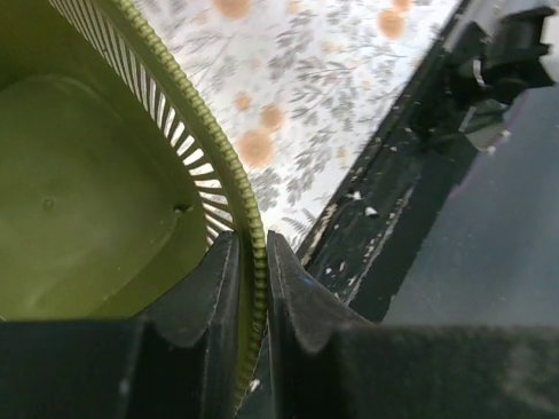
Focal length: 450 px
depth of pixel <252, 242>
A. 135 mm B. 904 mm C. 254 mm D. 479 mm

A

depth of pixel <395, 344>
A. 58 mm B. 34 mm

B

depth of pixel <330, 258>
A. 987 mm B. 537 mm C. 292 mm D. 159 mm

B

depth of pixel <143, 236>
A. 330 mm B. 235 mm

B

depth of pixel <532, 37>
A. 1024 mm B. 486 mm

B

